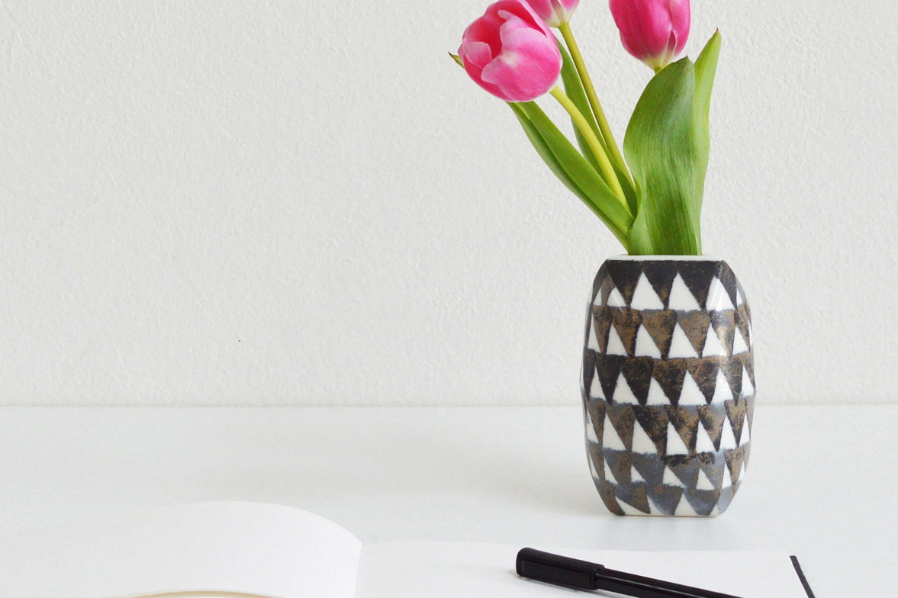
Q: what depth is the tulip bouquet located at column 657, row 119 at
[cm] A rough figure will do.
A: around 61 centimeters
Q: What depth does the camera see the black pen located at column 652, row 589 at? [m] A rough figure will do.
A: around 0.51 meters
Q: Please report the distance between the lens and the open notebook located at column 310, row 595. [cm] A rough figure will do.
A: around 50 centimeters
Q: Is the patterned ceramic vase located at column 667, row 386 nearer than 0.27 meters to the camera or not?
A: no
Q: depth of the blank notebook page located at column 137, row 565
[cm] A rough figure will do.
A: around 51 centimeters
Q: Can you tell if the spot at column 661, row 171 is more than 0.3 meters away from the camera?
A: yes
